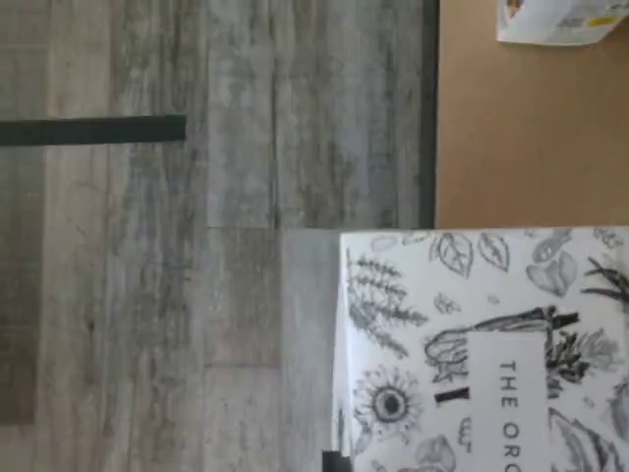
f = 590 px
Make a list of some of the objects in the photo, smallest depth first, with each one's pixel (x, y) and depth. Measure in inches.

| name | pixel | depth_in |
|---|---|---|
| black metal bar | [428, 130] | 16.4 |
| black metal bar | [166, 128] | 16.7 |

